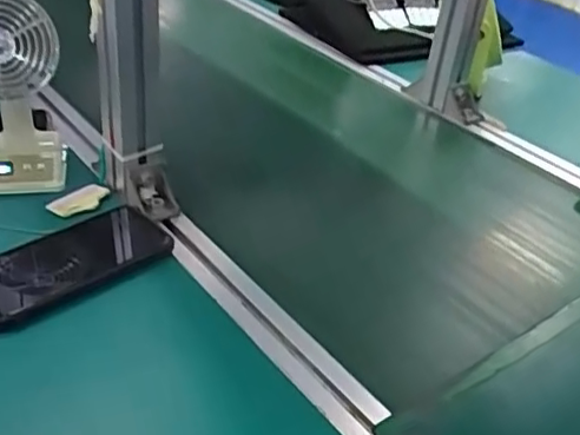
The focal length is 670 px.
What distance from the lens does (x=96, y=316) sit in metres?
0.51

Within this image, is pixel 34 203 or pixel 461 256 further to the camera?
pixel 461 256

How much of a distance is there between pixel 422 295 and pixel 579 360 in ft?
1.84

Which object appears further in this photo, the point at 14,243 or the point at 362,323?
the point at 362,323

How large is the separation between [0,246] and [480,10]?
2.048 feet

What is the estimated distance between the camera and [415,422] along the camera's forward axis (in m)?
0.43

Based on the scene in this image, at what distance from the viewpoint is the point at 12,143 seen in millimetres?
648

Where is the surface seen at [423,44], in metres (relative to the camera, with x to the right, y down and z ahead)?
(0.208, -0.269, 1.049)

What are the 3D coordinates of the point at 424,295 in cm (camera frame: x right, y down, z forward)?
(22.1, 12.7, 109.7)

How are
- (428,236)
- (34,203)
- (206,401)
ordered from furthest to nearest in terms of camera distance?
(428,236) → (34,203) → (206,401)

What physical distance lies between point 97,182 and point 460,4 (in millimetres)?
484

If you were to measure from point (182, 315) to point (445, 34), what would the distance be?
21.71 inches

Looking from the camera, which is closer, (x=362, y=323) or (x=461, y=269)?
(x=461, y=269)

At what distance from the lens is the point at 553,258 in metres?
1.02

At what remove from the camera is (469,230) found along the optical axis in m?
1.00

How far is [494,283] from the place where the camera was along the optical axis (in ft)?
3.45

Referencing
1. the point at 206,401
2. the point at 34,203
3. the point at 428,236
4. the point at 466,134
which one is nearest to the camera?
the point at 206,401

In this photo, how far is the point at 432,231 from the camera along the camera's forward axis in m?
1.01

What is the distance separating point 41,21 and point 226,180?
1.019ft

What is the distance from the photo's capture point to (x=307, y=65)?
1054 mm

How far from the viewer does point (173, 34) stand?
111.5 centimetres

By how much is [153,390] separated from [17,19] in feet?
1.05

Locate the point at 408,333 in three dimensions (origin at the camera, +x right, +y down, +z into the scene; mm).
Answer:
(201, 196, 1140)
